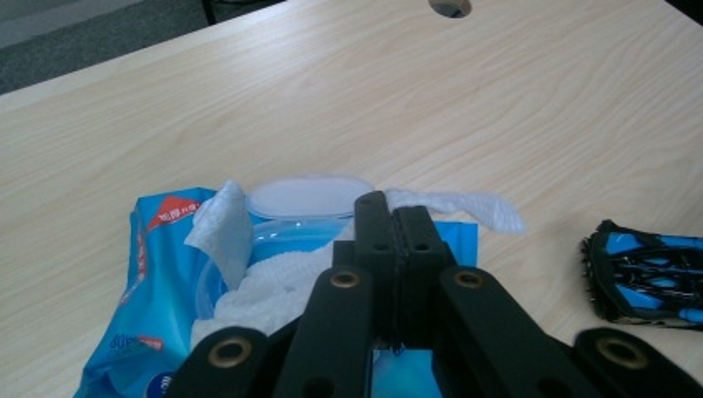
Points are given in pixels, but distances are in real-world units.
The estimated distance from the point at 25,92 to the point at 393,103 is 31 cm.
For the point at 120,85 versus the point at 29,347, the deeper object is the point at 120,85.
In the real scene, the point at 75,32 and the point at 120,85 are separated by 112 cm, point to point.
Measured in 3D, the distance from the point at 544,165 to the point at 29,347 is 39 cm.
